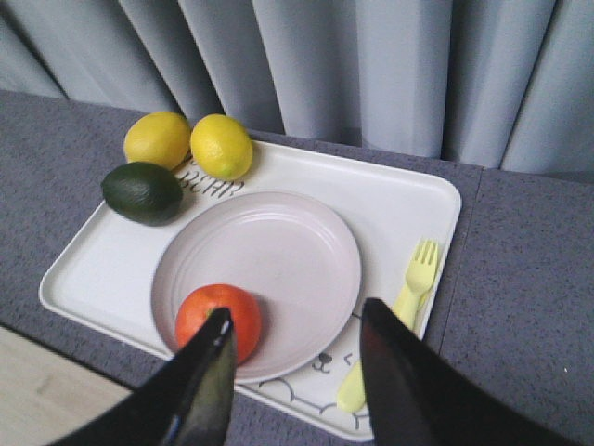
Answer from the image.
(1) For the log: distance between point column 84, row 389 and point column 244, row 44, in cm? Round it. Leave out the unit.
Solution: 38
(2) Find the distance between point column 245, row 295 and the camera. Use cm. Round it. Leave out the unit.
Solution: 38
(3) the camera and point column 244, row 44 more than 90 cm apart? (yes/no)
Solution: no
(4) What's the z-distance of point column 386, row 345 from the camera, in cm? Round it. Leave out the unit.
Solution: 9
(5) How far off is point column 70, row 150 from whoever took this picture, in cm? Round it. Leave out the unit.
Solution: 61
